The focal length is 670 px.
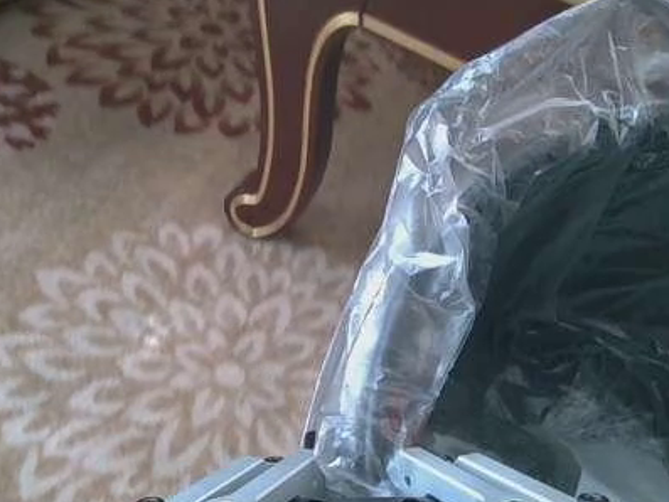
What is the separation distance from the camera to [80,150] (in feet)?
2.717

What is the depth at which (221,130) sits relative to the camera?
0.936 metres

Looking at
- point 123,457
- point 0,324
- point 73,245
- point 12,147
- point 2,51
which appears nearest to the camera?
point 123,457

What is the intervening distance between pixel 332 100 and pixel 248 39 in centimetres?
48.6

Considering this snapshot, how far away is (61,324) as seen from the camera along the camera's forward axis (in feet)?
2.146

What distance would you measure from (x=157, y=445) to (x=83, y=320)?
15.7cm

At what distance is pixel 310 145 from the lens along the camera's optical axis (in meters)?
0.704

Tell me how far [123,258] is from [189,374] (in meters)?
0.164

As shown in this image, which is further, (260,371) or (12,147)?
(12,147)

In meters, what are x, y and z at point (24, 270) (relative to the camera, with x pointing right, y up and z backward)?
(-0.325, -0.021, -0.684)

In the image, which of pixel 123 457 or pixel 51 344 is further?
pixel 51 344

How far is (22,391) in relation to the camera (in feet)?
1.949

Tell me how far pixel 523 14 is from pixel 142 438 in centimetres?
48.8

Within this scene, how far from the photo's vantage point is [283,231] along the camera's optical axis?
0.834m

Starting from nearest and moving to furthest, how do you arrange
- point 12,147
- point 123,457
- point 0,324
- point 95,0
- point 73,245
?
point 123,457
point 0,324
point 73,245
point 12,147
point 95,0

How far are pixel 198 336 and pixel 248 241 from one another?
0.156 meters

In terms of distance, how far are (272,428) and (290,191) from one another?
0.857ft

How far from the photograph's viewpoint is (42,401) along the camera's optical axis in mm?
593

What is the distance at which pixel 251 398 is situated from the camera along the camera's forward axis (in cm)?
66.1

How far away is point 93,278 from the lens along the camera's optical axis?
2.304ft

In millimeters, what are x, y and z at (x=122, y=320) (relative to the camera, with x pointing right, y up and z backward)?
(-219, -73, -677)

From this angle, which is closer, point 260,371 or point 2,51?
point 260,371

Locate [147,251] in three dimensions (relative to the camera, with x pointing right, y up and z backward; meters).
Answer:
(-0.213, -0.002, -0.750)
